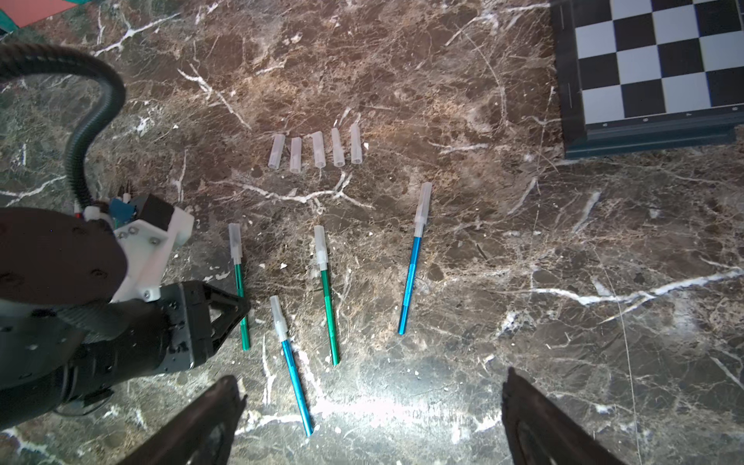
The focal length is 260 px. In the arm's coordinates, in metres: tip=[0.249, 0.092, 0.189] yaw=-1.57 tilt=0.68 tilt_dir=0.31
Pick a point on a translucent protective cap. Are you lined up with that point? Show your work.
Translucent protective cap: at (280, 323)
Where the gripper would land if lowered vertically: (411, 323)
Gap right in the image ≈ -0.145 m
Gap up in the image ≈ -0.004 m
Image right, in the arm's axes = (cos(yaw), sin(yaw)) = (cos(-1.57), sin(-1.57)) = (0.001, -1.000)
Image up, in the arm's axes = (-sin(yaw), cos(yaw)) = (1.000, 0.001)
Move = gap right · image right + gap up · image up = -0.145 · (0.001, -1.000) + (-0.004) · (1.000, 0.001) = (-0.004, 0.145) m
Target = tip + move = (0.249, 0.092) + (-0.004, 0.145) = (0.245, 0.237) m
Distance to move = √((-0.004)² + 0.145²) = 0.145 m
Lined up (within 0.02 m)? 0.145 ≥ 0.02, so no
